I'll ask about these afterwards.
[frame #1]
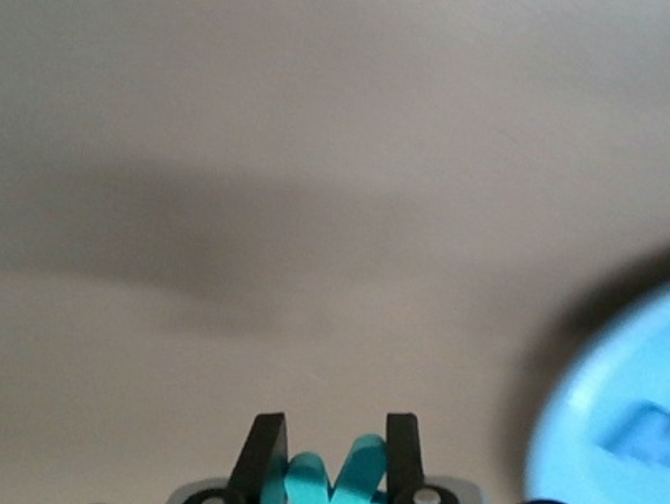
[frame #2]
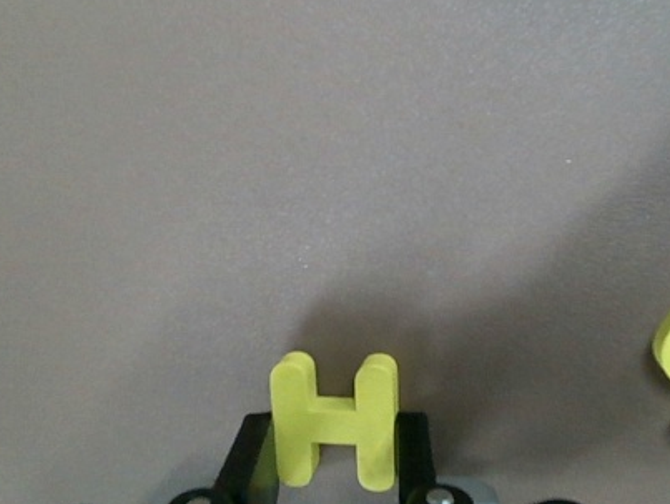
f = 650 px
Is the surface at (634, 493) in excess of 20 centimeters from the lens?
no
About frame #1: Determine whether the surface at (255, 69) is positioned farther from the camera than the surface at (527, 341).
no
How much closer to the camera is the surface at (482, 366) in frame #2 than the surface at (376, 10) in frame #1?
5.8 centimeters
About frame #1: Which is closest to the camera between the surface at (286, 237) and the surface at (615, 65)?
the surface at (615, 65)
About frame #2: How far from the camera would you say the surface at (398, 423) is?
15.0 centimeters
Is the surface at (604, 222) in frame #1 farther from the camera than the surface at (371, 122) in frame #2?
yes
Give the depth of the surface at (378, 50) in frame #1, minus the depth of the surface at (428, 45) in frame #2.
7.5 centimeters
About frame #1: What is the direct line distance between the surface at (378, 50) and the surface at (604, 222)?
10.9 centimeters
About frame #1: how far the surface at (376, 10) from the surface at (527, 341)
14.7 centimeters
